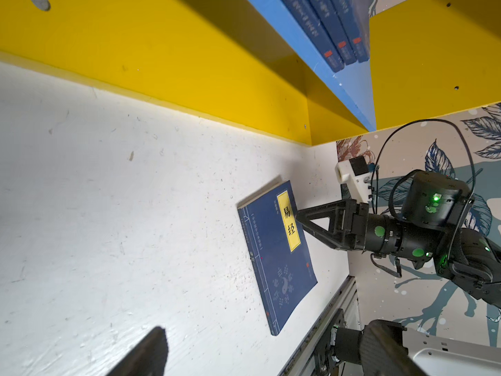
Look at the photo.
Could you work out how far sideways the hand has to go to line up with the yellow label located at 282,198, in m? Tell me briefly.
Answer: Roughly 0.034 m to the right for the yellow label.
how far left or right do the fingers have to go to be in line with the navy book located at 270,227
(Unit: m) Tell me briefly.
Answer: That's 0.014 m to the right.
how far do the fingers have to go forward to get to the navy book located at 270,227
(Unit: m) Tell me briefly.
Answer: 0.234 m from the fingertips.
The yellow label: how far in front of the fingers, along the direction the hand points, in m? Tell me briefly.
Answer: 0.285 m from the fingertips.
